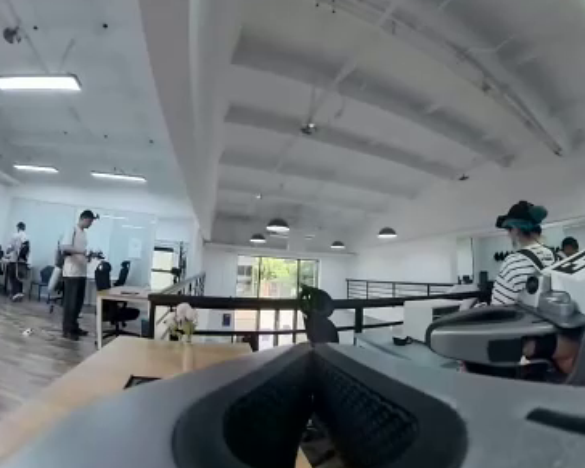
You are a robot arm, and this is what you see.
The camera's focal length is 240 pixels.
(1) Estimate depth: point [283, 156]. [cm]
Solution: About 495.0 centimeters.
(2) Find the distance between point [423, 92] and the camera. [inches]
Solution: It's roughly 112.2 inches from the lens.
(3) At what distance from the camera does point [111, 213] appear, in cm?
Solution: Approximately 512.2 centimeters.
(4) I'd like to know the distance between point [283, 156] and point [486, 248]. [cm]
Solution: 585.7 centimeters
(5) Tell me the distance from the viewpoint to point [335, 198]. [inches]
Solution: It's 249.2 inches away.
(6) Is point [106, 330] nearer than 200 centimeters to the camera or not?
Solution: nope
